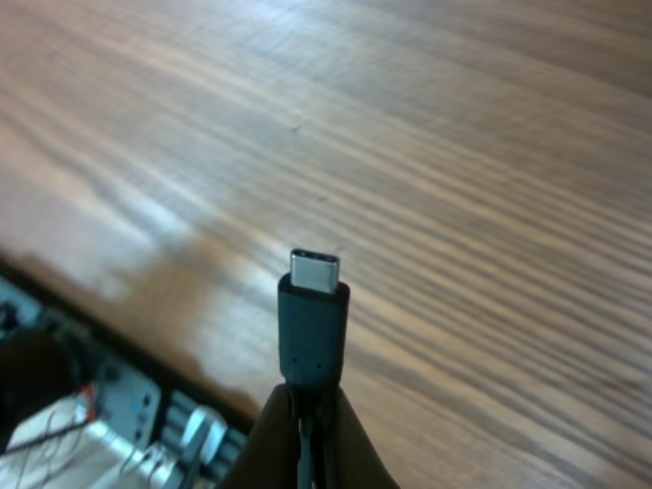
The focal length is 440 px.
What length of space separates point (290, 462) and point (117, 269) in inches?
12.24

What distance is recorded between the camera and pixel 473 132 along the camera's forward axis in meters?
0.222

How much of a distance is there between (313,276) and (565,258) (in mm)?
185

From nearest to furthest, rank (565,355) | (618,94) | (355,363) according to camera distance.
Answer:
(618,94), (565,355), (355,363)

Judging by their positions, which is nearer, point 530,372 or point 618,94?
point 618,94

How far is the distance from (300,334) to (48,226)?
35.0 cm

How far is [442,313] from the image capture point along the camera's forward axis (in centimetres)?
24.9

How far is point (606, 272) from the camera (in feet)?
0.707

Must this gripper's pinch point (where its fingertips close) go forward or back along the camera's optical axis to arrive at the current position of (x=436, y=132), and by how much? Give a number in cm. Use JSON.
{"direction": "forward", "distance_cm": 13.4}

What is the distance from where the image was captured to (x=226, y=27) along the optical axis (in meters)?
0.256

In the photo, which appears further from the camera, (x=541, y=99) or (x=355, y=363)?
(x=355, y=363)

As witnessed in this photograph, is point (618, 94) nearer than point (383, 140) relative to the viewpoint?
Yes

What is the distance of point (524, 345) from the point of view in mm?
237

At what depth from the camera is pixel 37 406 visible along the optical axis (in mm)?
286

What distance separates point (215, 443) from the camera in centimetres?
30.6

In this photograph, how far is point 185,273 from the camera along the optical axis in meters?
0.310

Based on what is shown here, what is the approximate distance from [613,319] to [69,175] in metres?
0.366

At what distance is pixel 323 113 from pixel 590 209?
143 mm

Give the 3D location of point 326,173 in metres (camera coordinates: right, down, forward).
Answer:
(0.000, -0.041, 0.255)

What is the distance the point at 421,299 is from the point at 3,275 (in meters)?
0.340

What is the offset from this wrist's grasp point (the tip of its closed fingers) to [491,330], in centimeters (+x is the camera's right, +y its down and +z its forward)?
(9.3, 1.2, 14.7)

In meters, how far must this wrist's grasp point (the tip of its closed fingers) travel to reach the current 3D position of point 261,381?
0.225

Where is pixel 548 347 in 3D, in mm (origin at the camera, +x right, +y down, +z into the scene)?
(116, 53, 233)

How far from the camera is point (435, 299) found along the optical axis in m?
0.249

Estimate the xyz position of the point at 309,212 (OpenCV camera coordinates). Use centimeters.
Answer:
(-1.1, -1.9, 26.5)

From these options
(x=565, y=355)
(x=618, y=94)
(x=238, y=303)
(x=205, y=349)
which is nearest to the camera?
(x=618, y=94)

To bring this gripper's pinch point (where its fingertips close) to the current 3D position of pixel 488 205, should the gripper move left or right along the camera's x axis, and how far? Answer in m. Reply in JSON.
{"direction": "right", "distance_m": 0.087}
